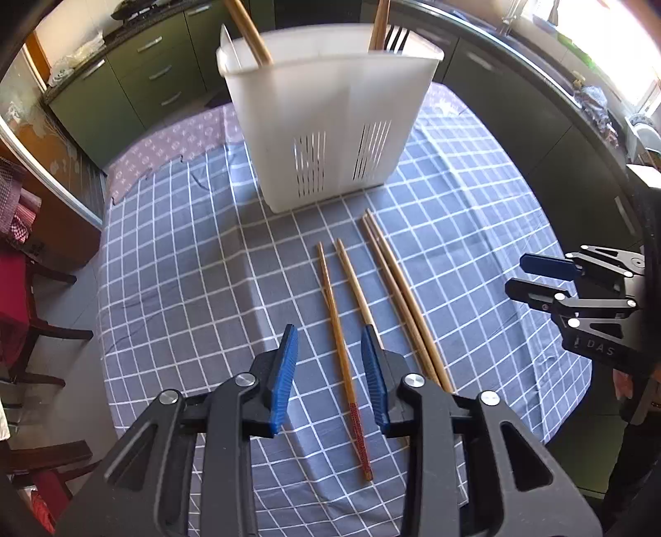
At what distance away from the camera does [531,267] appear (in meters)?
0.169

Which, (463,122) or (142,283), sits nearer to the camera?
(142,283)

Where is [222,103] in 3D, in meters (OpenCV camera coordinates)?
(-0.686, -1.087, 1.287)

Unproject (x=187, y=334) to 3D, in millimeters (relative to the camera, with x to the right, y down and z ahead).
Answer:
(-130, 59, 203)

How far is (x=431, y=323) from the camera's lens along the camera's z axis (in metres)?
0.215

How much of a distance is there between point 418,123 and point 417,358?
0.302 meters

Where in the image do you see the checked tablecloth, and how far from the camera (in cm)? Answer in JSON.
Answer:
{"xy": [186, 264], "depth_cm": 22.4}

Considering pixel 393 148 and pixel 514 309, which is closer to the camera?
pixel 393 148

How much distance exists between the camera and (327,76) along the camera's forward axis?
0.367ft

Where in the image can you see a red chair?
(17, 306)

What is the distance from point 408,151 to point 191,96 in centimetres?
165.6

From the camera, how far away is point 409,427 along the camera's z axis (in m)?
0.064

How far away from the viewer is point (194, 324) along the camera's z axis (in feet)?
0.678

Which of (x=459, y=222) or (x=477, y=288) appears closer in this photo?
(x=477, y=288)

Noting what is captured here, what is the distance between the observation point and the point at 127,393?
178mm

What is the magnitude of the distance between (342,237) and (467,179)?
0.604ft

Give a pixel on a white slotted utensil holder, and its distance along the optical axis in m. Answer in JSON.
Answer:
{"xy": [326, 124], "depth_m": 0.151}

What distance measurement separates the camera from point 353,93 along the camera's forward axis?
130 mm

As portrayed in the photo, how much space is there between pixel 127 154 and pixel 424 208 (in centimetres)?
43.6

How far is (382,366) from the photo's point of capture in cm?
8.6
